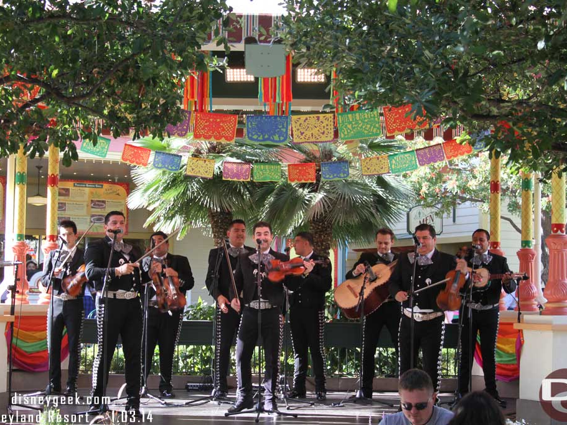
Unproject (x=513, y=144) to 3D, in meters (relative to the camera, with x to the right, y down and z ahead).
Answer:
(1.55, -0.46, 5.27)

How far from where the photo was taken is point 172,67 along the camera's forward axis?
5.51 metres

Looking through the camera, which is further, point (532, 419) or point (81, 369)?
point (81, 369)

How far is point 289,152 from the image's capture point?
482 inches

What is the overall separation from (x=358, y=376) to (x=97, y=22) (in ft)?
21.9

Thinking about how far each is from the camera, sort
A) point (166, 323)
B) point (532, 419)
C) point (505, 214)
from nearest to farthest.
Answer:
point (532, 419) < point (166, 323) < point (505, 214)

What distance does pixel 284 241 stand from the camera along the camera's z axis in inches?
558

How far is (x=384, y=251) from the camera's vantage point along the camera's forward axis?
9.11m

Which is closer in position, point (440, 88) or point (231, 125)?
point (440, 88)

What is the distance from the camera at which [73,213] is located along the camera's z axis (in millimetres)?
21493

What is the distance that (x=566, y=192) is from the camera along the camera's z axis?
19430 millimetres

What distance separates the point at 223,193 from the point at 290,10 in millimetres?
5630

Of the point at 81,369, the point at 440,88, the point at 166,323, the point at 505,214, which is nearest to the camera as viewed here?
the point at 440,88

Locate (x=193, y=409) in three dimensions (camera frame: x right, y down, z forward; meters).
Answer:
(-0.98, 2.16, 8.55)

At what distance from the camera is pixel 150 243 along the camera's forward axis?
958 cm

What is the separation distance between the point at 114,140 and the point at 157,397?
800cm

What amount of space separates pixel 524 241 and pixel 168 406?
543 cm

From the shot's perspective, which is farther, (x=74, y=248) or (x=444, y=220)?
(x=444, y=220)

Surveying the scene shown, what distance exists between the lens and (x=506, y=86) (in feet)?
21.8

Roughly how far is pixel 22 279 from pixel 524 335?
263 inches

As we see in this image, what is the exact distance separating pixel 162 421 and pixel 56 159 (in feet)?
15.6

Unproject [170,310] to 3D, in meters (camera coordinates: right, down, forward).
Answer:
(-1.38, 1.19, 9.50)

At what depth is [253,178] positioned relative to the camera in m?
11.0
